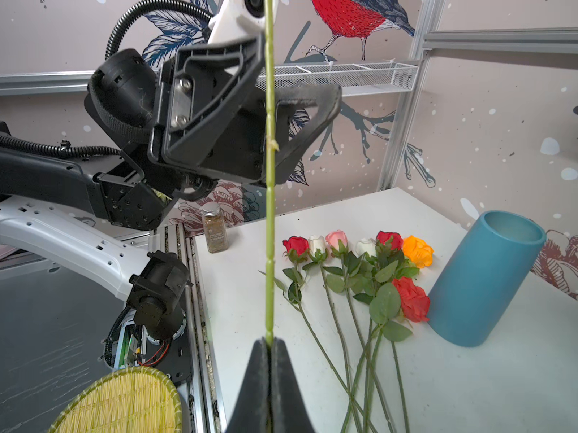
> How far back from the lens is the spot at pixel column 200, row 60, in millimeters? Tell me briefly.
Estimated at 135 millimetres.
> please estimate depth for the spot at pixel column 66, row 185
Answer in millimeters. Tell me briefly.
Around 240 millimetres.
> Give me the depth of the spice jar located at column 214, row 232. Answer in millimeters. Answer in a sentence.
The camera is 570 millimetres from the spice jar located at column 214, row 232.
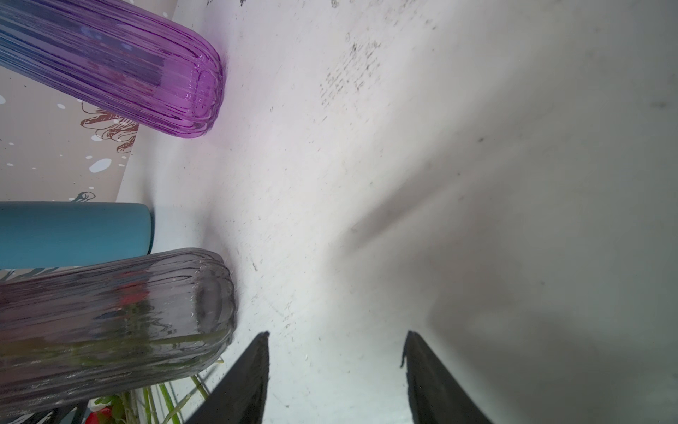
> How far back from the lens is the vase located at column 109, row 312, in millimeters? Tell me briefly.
Estimated at 170 millimetres.
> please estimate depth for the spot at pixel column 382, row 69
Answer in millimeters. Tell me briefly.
Around 128 millimetres.
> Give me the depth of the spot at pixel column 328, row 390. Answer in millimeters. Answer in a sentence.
The camera is 138 millimetres from the spot at pixel column 328, row 390.
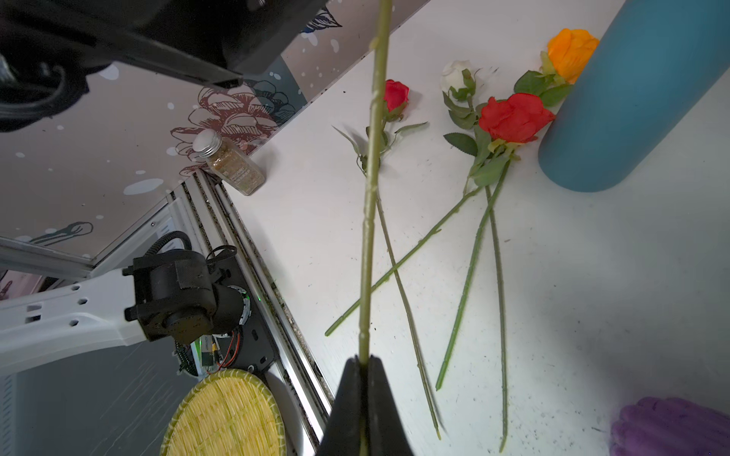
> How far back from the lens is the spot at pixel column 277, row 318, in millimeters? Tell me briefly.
Estimated at 386 millimetres.
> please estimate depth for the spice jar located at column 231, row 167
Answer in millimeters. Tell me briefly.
Around 421 millimetres.
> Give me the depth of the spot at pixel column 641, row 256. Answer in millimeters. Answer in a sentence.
The camera is 285 millimetres from the spot at pixel column 641, row 256.
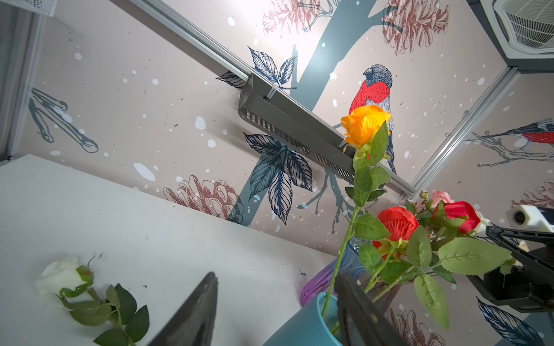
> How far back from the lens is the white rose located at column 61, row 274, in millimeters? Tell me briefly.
Estimated at 277 millimetres.
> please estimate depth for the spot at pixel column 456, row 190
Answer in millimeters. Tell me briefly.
Around 720 millimetres.
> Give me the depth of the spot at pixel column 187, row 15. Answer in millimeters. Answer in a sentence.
The camera is 442 millimetres from the spot at pixel column 187, row 15.
